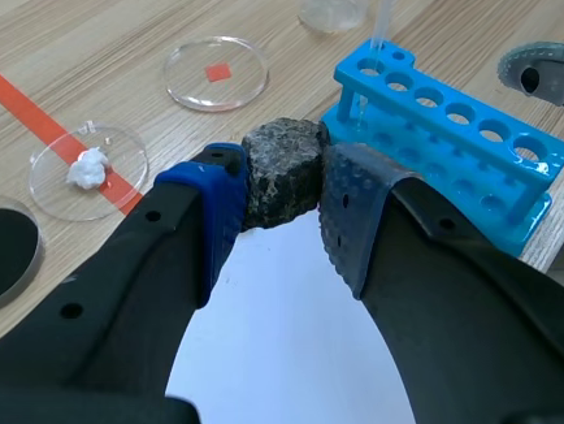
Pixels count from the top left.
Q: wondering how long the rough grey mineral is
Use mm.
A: about 30mm
